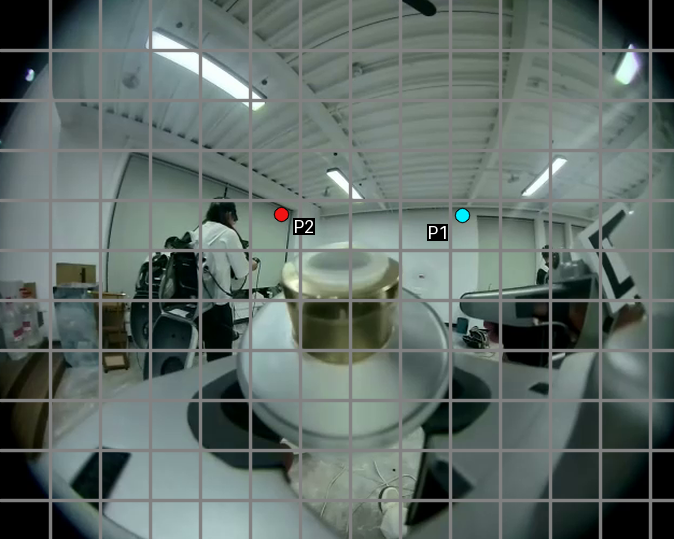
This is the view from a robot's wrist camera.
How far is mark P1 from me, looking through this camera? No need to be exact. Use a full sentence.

The image puts mark P1 at a depth of 2.9 m.

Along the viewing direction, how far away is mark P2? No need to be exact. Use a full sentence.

From the lens, mark P2 is about 3.6 m away.

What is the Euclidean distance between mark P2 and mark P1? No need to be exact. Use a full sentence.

The estimated distance from mark P1 to mark P2 is 4.1 m.

